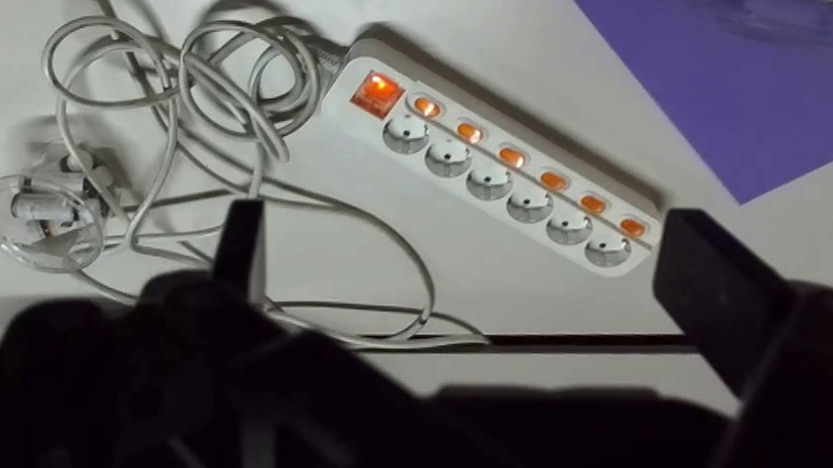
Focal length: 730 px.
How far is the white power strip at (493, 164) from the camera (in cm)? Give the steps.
Real size ~ 8.4 cm
Endpoints: (470, 203), (518, 123)
Size in pixels = sqrt((518 - 470)**2 + (203 - 123)**2) = 93 px
Distance from the camera = focal length * real size / size in pixels = 730 * 8.4 / 93 = 65.9 cm
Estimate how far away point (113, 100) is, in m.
0.681
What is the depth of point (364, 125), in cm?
61.1
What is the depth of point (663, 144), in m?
0.622
